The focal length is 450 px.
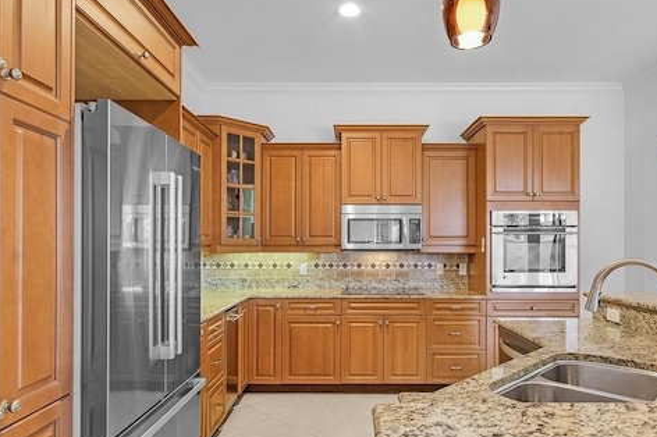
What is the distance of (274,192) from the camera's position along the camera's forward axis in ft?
14.6

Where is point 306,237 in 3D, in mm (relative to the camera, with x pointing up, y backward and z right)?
(-188, -4408, -198)

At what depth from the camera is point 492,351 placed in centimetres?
387

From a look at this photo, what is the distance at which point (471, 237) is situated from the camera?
4.23m

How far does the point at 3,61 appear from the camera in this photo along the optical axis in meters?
1.26

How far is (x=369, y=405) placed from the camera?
3.71m

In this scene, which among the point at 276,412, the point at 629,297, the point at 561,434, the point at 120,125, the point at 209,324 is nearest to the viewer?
the point at 561,434

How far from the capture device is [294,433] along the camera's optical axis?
3.20 m

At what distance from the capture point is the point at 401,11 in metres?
3.20

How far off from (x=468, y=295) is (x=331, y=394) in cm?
153

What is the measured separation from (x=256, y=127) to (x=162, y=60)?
2.06 m

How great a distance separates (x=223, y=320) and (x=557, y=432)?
276 centimetres

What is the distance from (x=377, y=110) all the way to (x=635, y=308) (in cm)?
318

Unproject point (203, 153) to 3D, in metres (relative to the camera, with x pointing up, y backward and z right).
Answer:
(0.55, -4.00, -1.05)

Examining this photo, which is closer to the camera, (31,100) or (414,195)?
(31,100)

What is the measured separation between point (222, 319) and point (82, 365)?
66.9 inches

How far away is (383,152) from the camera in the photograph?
4263mm

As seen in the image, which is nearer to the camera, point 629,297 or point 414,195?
point 629,297

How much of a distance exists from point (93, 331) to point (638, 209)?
185 inches

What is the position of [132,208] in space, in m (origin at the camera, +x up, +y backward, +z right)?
(0.04, -1.76, -0.73)

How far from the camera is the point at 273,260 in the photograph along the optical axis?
4.72 metres

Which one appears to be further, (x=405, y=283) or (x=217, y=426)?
(x=405, y=283)

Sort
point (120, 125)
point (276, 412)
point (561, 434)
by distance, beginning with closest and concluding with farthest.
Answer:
point (561, 434) → point (120, 125) → point (276, 412)
